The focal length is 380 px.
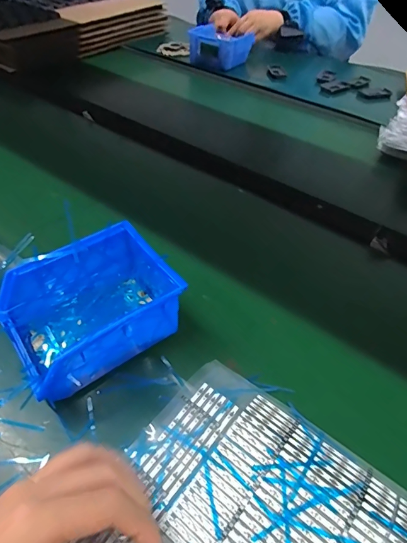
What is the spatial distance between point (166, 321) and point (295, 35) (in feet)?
3.358

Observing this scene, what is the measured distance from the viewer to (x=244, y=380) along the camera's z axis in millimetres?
351

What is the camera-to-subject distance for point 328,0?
1.067 metres

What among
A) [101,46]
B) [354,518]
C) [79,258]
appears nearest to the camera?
[354,518]

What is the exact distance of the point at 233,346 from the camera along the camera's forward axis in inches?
14.93

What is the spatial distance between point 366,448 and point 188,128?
2.012 feet

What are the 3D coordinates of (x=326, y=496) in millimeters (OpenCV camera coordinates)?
(88, 160, 273)

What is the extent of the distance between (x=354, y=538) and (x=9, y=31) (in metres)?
1.062

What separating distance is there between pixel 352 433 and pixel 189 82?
2.965ft

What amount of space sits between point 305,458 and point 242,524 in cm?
6.5

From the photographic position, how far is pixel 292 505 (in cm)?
27.3

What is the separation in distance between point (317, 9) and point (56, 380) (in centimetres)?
116.5

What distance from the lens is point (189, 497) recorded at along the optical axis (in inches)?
10.94

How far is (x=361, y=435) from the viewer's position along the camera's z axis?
0.327 meters

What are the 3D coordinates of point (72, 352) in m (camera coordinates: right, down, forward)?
(-0.096, 0.060, 0.283)

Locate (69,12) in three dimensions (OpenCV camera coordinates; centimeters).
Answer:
(-36.2, -69.8, 104.6)

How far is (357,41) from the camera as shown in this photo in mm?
1075

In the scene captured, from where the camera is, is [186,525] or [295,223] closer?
[186,525]

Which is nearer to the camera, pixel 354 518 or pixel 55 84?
pixel 354 518

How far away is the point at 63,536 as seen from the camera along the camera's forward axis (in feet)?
0.629

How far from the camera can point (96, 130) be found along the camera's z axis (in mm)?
719

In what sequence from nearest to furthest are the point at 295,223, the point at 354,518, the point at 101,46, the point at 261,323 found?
the point at 354,518, the point at 261,323, the point at 295,223, the point at 101,46

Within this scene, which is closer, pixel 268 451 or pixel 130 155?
pixel 268 451
